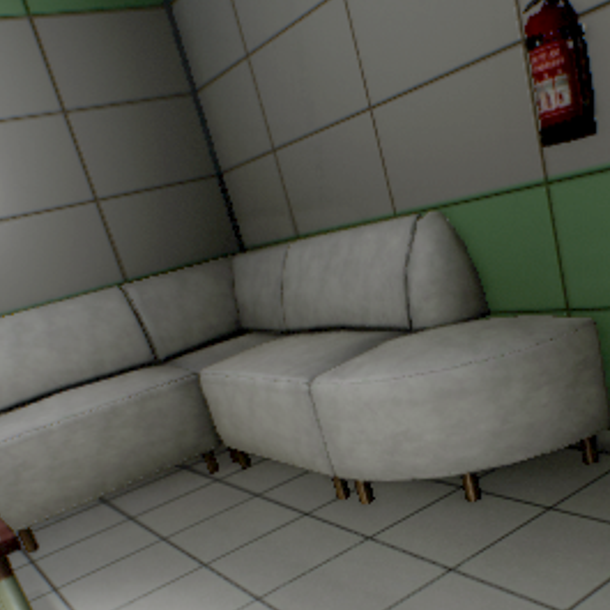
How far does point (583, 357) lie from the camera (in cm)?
274

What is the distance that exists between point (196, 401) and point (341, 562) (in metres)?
1.75

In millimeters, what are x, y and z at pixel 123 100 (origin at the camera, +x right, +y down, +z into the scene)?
(-1048, -1157, 5016)

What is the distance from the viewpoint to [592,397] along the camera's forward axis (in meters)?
2.76

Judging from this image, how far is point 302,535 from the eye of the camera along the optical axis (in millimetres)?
2975

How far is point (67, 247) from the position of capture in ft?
15.7

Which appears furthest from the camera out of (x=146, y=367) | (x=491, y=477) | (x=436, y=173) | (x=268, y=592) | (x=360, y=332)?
(x=146, y=367)

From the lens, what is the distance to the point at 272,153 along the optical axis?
15.3ft

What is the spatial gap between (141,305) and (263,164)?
1125 mm

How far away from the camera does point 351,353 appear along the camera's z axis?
10.8 ft

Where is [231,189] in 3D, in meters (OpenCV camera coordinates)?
(-0.45, -0.70, 5.25)

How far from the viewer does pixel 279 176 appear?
466 centimetres

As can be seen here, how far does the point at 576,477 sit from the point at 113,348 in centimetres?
289

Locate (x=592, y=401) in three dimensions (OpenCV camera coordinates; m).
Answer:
(1.13, 0.38, 2.76)

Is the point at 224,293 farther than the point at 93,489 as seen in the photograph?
Yes

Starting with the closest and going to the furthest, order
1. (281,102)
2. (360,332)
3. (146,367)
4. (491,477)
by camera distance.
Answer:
(491,477) → (360,332) → (281,102) → (146,367)

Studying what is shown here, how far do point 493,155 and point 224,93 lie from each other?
2.27 m

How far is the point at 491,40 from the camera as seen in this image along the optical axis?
119 inches

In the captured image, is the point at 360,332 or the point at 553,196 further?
the point at 360,332

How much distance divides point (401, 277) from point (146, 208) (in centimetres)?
219

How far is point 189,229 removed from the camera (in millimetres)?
5162

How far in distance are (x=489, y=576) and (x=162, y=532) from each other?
182 cm
